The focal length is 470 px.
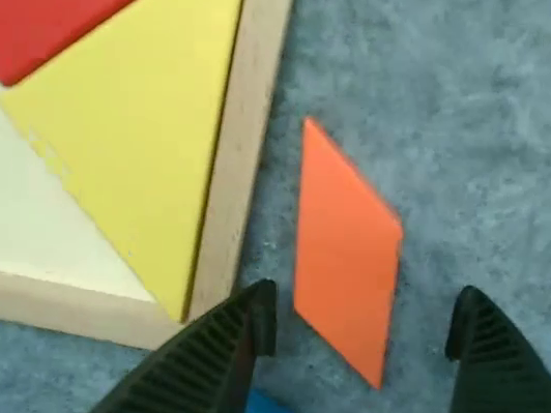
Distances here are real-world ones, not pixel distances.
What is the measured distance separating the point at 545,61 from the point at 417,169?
0.118 ft

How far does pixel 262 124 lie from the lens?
4.09 inches

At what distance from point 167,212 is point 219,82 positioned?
0.108 feet

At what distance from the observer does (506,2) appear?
9.8cm

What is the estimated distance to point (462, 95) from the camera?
105 millimetres

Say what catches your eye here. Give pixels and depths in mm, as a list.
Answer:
- orange parallelogram [346, 259]: 112 mm

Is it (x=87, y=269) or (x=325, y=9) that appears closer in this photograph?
(x=325, y=9)

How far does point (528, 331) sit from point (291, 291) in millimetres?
66

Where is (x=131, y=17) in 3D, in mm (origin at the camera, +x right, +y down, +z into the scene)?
(-29, -39, 98)

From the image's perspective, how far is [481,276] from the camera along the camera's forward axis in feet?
0.390

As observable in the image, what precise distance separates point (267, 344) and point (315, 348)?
0.026m

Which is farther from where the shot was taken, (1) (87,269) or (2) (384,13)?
(1) (87,269)

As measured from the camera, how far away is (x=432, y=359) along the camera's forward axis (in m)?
0.129

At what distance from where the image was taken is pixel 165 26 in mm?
99

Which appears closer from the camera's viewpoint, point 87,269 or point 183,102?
point 183,102

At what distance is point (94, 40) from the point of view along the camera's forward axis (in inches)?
3.95

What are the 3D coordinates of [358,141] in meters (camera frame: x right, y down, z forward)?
(0.020, -0.016, 0.110)

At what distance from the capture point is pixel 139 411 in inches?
3.18
